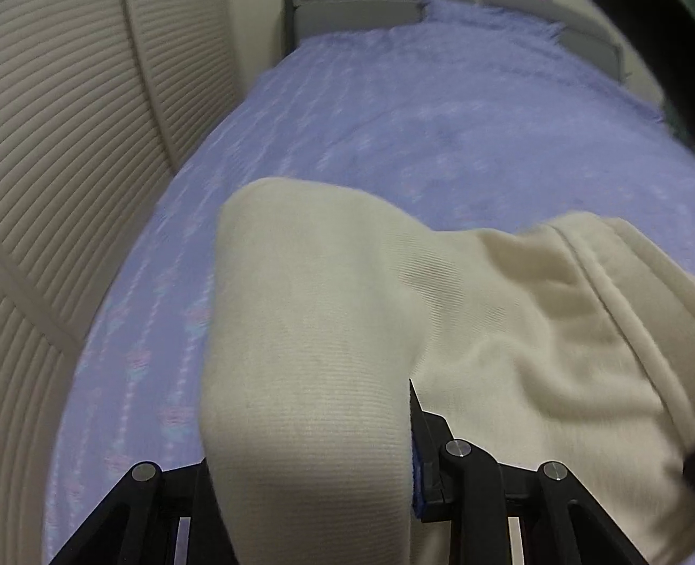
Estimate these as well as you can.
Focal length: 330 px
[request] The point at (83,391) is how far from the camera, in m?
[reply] 0.129 m
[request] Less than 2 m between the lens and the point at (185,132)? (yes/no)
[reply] yes
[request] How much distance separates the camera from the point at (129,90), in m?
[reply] 0.869 m
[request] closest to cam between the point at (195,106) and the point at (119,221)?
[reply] the point at (119,221)
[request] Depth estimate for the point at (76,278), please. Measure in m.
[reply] 0.735 m
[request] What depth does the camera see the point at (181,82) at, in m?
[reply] 1.173 m
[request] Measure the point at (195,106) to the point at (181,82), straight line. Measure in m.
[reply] 0.159 m
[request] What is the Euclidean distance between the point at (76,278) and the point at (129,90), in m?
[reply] 0.721 m
